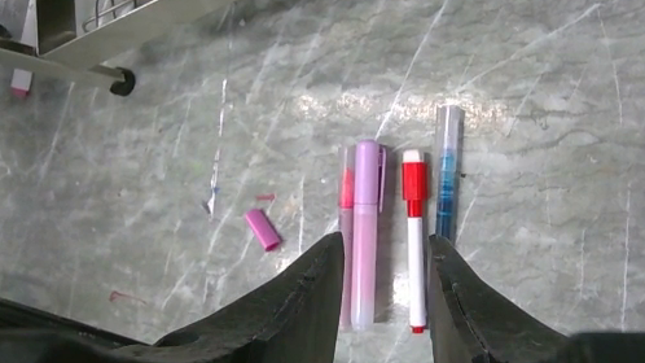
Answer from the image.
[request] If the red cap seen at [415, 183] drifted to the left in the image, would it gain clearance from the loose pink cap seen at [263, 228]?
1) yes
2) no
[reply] 2)
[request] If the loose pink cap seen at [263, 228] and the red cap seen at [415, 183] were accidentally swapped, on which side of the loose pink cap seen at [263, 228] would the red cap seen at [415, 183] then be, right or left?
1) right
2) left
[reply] 2)
